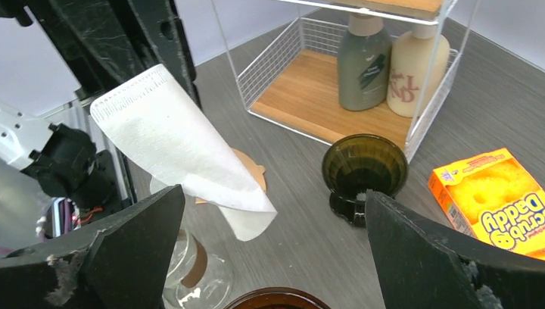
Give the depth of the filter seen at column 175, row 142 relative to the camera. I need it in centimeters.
From where the picture was taken, the filter seen at column 175, row 142 is about 14.2 cm away.
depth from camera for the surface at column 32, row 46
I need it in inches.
Looking through the camera, the surface at column 32, row 46 is about 25.3 in away.
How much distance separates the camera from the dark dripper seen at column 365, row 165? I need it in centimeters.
Relative to the camera, the dark dripper seen at column 365, row 165 sits at a depth of 45.7 cm.
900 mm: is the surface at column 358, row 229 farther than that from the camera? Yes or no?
no
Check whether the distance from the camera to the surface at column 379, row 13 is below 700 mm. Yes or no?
yes
